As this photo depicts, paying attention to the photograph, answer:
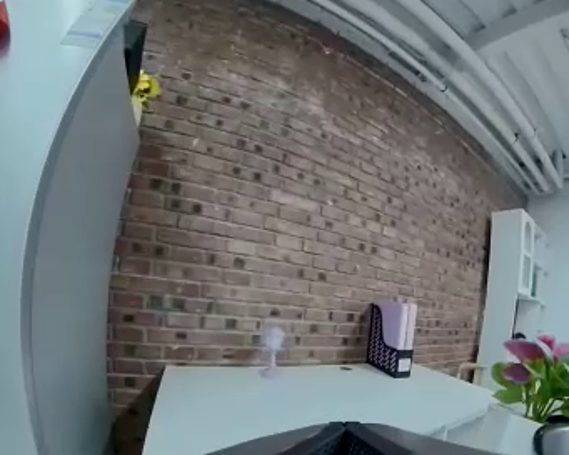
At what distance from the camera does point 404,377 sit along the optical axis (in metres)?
0.85

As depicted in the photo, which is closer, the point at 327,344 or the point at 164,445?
the point at 164,445

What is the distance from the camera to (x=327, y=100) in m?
1.27

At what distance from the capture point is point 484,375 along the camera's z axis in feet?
4.10

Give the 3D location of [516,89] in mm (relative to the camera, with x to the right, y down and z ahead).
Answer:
(1771, -1292, 1504)

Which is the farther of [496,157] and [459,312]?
[496,157]

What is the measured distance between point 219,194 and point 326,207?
465mm

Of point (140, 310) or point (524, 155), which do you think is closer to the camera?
point (140, 310)

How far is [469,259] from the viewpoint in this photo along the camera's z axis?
1.55 metres

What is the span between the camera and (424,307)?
129.9cm

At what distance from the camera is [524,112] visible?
5.415 ft

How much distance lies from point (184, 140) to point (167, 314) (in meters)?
0.65

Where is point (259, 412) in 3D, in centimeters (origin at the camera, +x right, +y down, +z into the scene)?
(-8.5, 46.3, 53.5)

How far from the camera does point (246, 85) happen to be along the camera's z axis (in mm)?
1121

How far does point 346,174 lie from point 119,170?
0.93 m

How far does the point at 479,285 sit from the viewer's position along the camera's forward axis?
5.131 feet

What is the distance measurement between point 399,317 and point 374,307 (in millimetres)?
205
